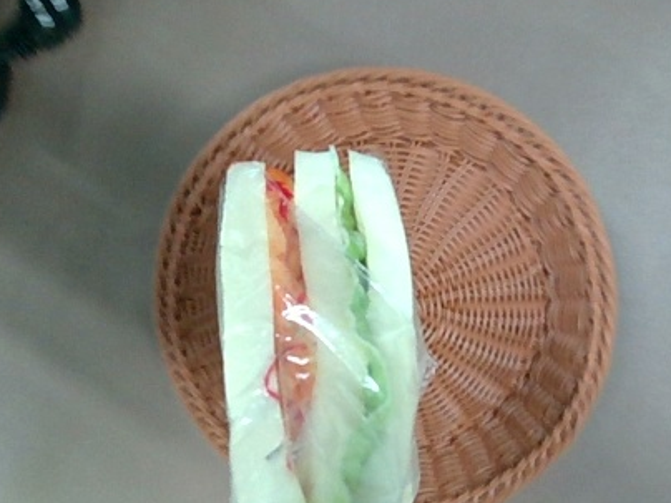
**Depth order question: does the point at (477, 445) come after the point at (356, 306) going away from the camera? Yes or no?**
Yes

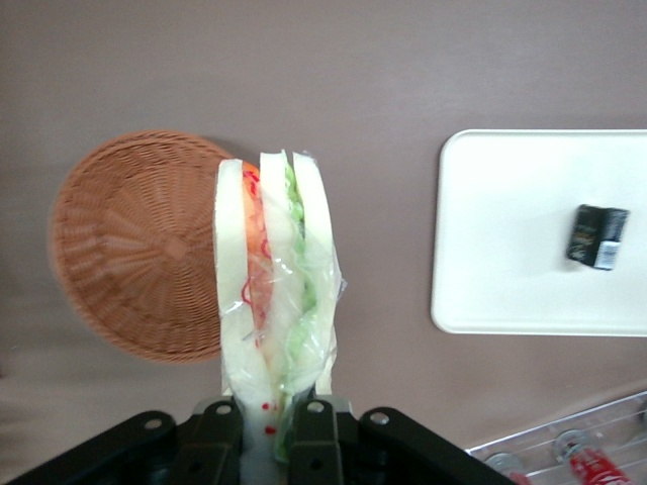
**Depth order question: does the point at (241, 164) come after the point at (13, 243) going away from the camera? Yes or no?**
No

